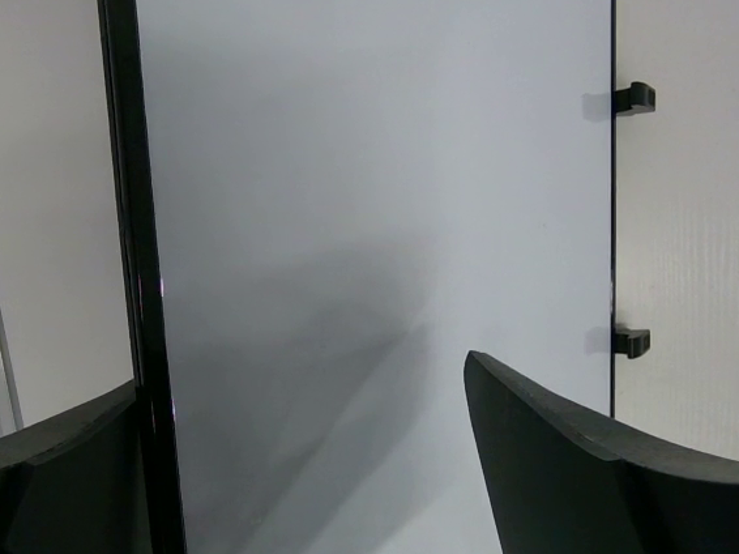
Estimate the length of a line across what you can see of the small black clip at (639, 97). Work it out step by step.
True size ≈ 2.3 cm
Edge pixels: (615, 97), (654, 97)
Apparent size = 654 - 615 = 39 px
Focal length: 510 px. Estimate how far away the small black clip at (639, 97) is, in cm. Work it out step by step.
Depth = focal length × true size / apparent size = 510 × 2.3 / 39 = 30.1 cm
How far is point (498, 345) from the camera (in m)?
0.242
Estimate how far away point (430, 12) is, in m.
0.197
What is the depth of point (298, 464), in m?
0.165
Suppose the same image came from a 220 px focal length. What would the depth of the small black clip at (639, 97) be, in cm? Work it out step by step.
Depth = focal length × true size / apparent size = 220 × 2.3 / 39 = 13.0 cm
